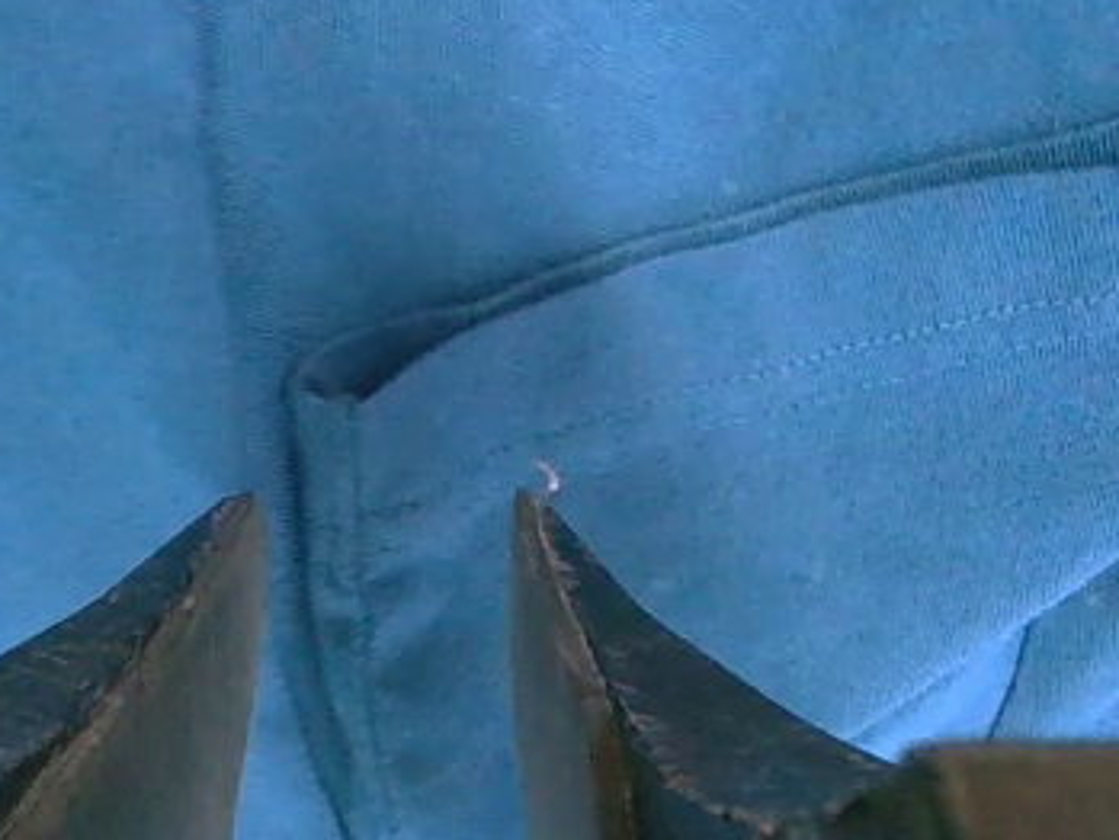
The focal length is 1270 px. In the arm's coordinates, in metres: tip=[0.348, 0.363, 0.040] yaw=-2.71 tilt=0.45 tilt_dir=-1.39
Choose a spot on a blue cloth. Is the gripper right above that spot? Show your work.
Blue cloth: pixel (68, 75)
Where the gripper would land: (375, 487)
Gap right in the image ≈ -0.032 m
Gap up in the image ≈ 0.050 m
Image right, in the arm's axes = (cos(yaw), sin(yaw)) = (cos(-2.71), sin(-2.71)) = (-0.908, -0.418)
Image up, in the arm's axes = (-sin(yaw), cos(yaw)) = (0.418, -0.908)
Move = gap right × image right + gap up × image up = -0.032 × (-0.908, -0.418) + 0.050 × (0.418, -0.908) = (0.050, -0.032) m
New position = tip + move = (0.348, 0.363) + (0.050, -0.032) = (0.398, 0.331) m
Length of the move = √(0.050² + (-0.032)²) = 0.059 m
Lined up (within 0.02 m)? 0.059 ≥ 0.02, so no
